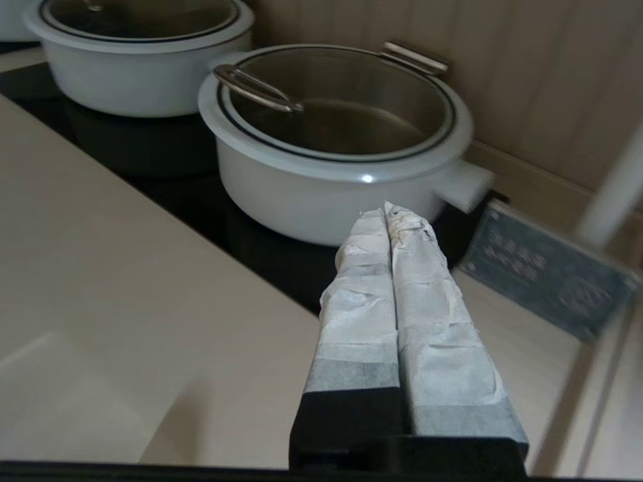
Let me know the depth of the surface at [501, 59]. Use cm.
60.5 centimeters
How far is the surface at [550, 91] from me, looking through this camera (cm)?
58.2 centimeters
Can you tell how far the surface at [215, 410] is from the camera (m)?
0.353 meters
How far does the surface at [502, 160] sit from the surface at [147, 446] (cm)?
59.0 centimeters
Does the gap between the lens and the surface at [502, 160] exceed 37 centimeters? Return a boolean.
true
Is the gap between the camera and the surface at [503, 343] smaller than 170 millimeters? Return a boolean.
false
